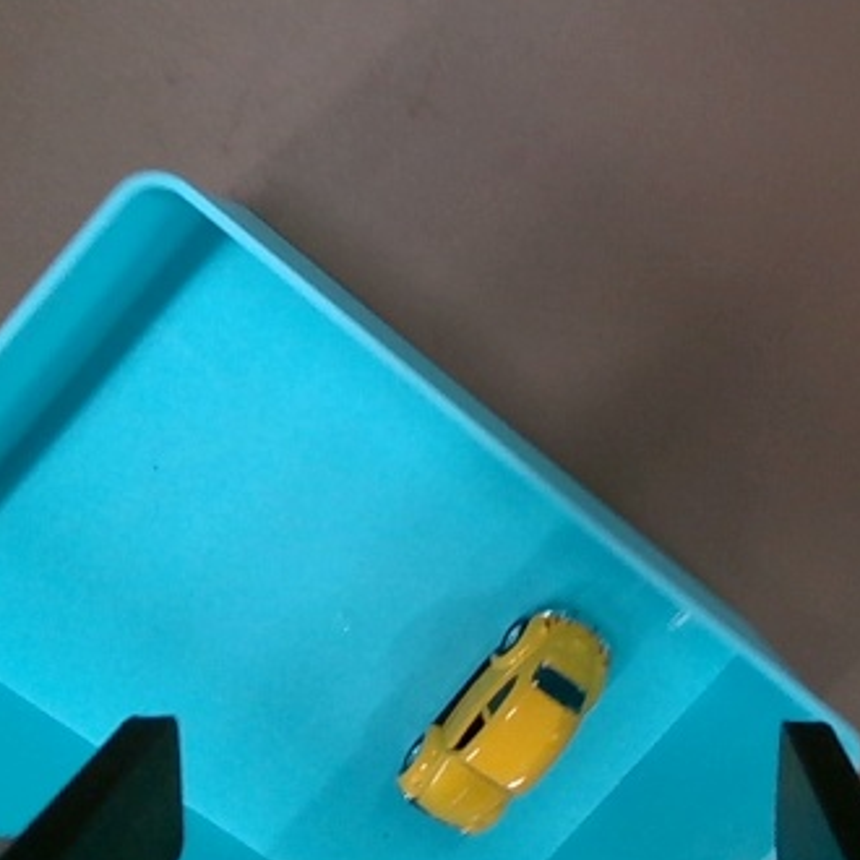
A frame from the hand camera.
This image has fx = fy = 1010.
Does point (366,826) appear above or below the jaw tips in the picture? below
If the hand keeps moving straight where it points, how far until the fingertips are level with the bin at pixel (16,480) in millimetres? 228 mm
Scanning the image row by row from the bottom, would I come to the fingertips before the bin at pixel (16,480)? yes
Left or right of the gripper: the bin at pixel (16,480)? left
